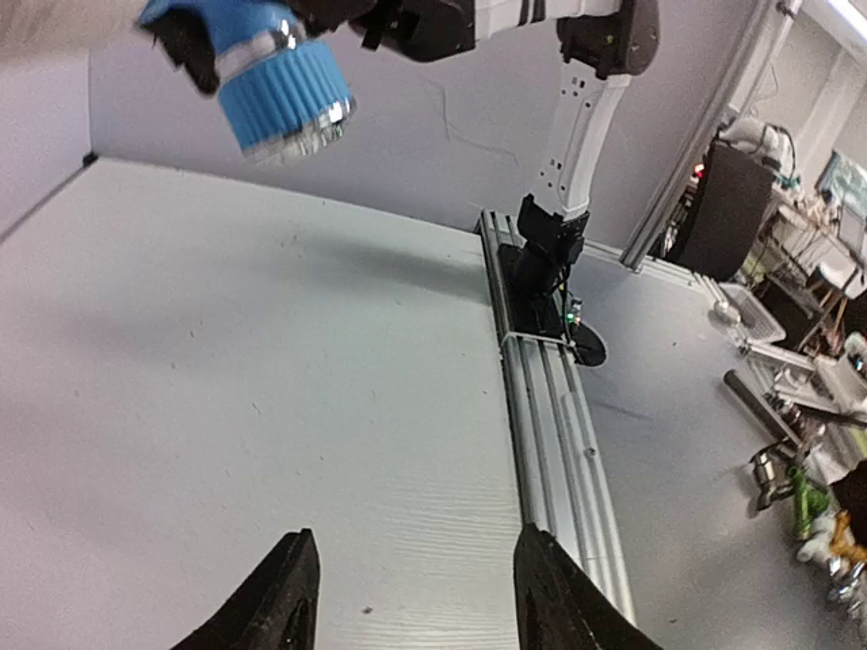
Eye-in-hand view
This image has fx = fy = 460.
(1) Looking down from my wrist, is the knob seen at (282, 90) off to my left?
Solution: Yes.
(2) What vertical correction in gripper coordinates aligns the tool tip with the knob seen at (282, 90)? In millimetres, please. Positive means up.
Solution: 95
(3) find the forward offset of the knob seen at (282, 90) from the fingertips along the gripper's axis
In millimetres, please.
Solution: 59
